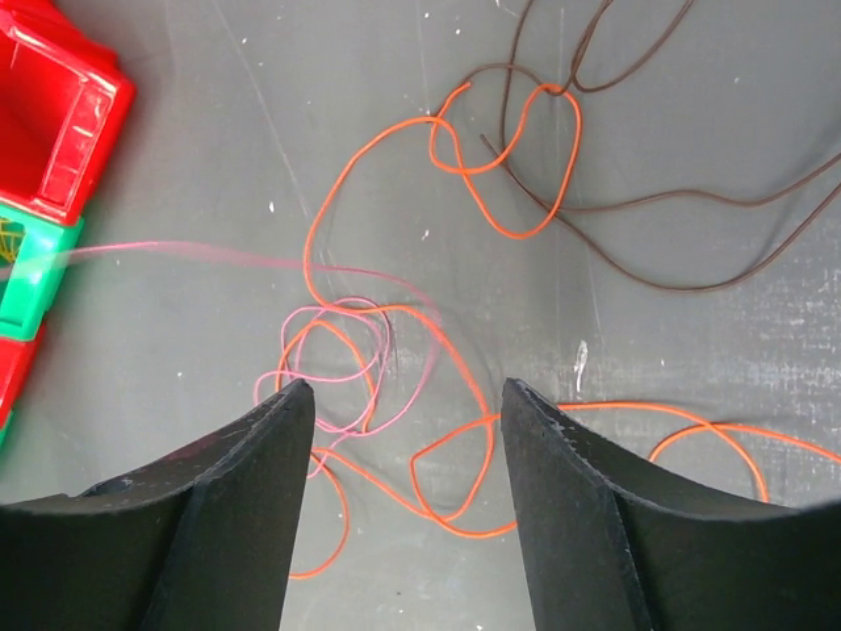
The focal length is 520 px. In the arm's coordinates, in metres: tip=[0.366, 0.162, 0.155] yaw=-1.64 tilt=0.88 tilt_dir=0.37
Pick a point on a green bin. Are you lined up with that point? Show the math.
Green bin: pixel (33, 288)
Where the gripper would land, going straight down: (530, 335)
Error right in the picture: about -0.391 m
Error up in the picture: about 0.016 m
Picture right, in the arm's axes = (cos(yaw), sin(yaw)) = (cos(-1.64), sin(-1.64)) = (-0.069, -0.998)
Picture up, in the arm's axes = (-sin(yaw), cos(yaw)) = (0.998, -0.069)
Move = error right * picture right + error up * picture up = -0.391 * (-0.069, -0.998) + 0.016 * (0.998, -0.069) = (0.043, 0.389) m
Target = tip + move = (0.366, 0.162) + (0.043, 0.389) = (0.409, 0.551) m
Distance to move = sqrt(0.043^2 + 0.389^2) = 0.391 m
Lined up (within 0.02 m)? 0.391 >= 0.02, so no
